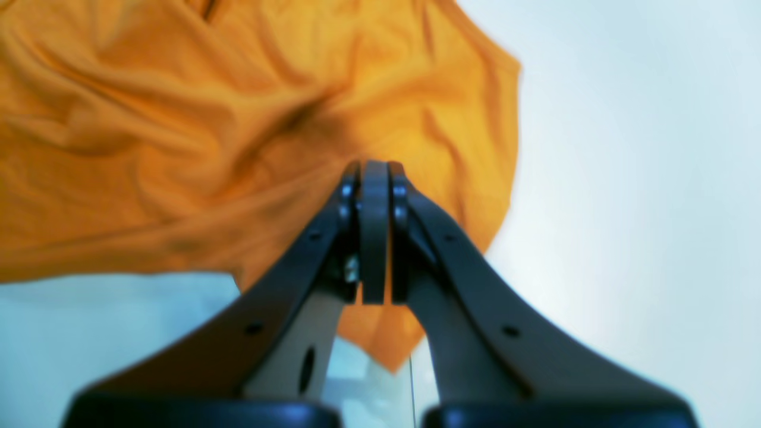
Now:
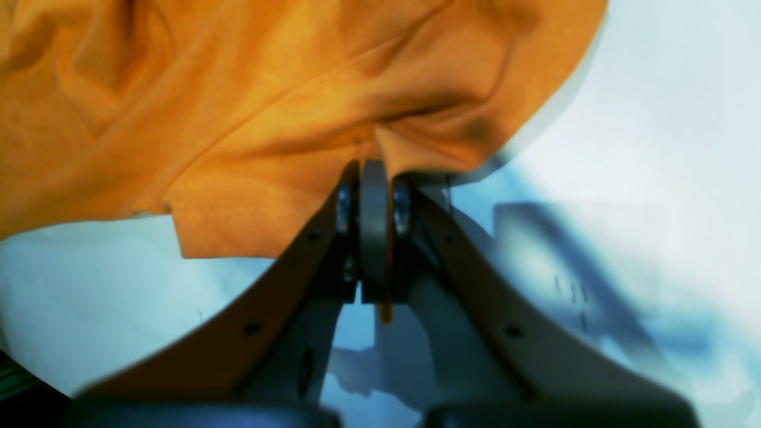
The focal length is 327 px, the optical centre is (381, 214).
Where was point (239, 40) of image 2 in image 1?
[298, 226]
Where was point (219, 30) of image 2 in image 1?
[286, 219]
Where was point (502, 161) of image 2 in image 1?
hidden
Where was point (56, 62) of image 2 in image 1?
[126, 202]
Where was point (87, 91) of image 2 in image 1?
[155, 230]
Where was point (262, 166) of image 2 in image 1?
hidden
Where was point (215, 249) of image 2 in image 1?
hidden
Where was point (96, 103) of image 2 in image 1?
[161, 239]
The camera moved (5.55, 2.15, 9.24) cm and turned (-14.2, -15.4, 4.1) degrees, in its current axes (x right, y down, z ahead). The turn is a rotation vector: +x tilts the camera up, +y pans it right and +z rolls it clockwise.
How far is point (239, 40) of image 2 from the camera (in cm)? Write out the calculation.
Same point in image 1: (298, 226)
Lens distortion: small
With the camera's turn undone = (298, 226) rotated by (14.2, 15.4, -4.1) degrees = (385, 147)
Shift in x = 385 - 239 = 146 px
Pixels from centre = 385 - 381 = 4 px
Depth = (focal length * move right - pixels from centre * move ahead) / shift = (327 * 5.55 - 4 * 9.24) / 146 = (1814.85 - 36.96) / 146 = 1777.89 / 146 = 12.2 cm
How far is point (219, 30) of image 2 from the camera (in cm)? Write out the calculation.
Same point in image 1: (286, 219)
Lens distortion: small
With the camera's turn undone = (286, 219) rotated by (14.2, 15.4, -4.1) degrees = (373, 141)
Shift in x = 373 - 219 = 154 px
Pixels from centre = 373 - 381 = -8 px
Depth = (focal length * move right - pixels from centre * move ahead) / shift = (327 * 5.55 - (-8) * 9.24) / 154 = (1814.85 - (-73.92)) / 154 = 1888.77 / 154 = 12.3 cm
